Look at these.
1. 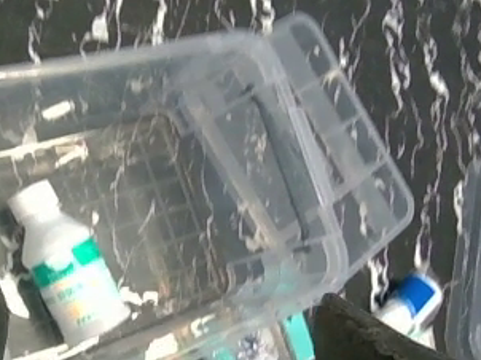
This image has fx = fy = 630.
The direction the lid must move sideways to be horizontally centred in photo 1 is right.
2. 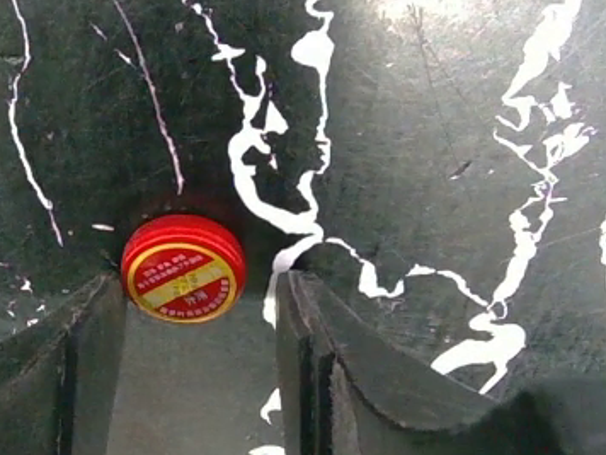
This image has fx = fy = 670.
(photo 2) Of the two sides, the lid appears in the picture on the left.
